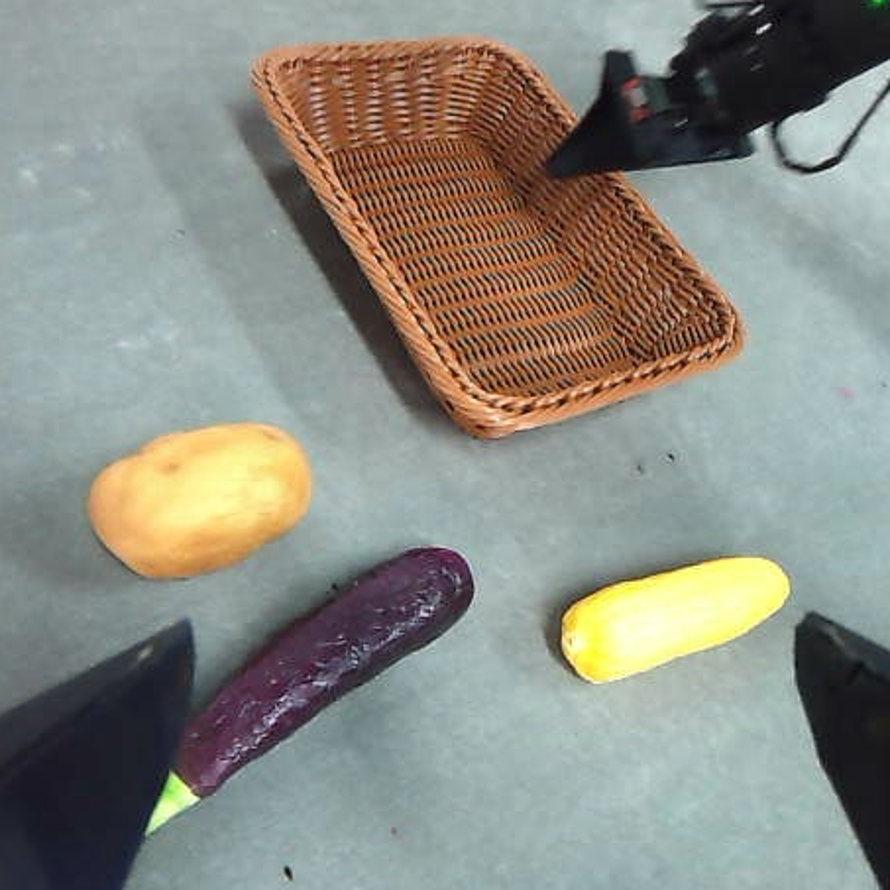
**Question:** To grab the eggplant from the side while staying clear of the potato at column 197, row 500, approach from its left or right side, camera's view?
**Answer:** Right

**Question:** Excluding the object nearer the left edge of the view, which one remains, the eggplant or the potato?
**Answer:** The eggplant

